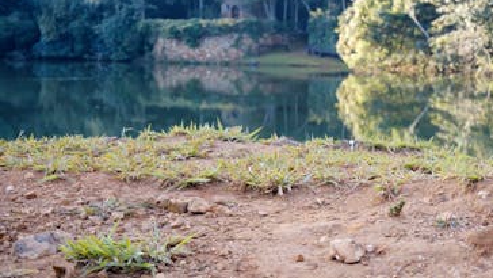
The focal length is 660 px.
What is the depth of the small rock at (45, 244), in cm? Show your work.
Endpoints: (12, 248), (71, 236)
True size ≈ 26.5 cm
Size in pixels = √((71 − 12)² + (248 − 236)²) = 60 px
Depth = focal length × true size / size in pixels = 660 × 26.5 / 60 = 291.5 cm
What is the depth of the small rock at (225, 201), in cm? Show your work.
Endpoints: (212, 198), (236, 204)
True size ≈ 13.9 cm
Size in pixels = √((236 − 212)² + (204 − 198)²) = 25 px
Depth = focal length × true size / size in pixels = 660 × 13.9 / 25 = 367.0 cm
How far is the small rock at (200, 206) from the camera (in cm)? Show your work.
Endpoints: (186, 207), (211, 206)
True size ≈ 12.9 cm
Size in pixels = √((211 − 186)² + (207 − 206)²) = 25 px
Depth = focal length × true size / size in pixels = 660 × 12.9 / 25 = 340.6 cm
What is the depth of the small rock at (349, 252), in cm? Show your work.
Endpoints: (329, 251), (365, 251)
True size ≈ 15.5 cm
Size in pixels = 365 − 329 = 36 px
Depth = focal length × true size / size in pixels = 660 × 15.5 / 36 = 284.2 cm
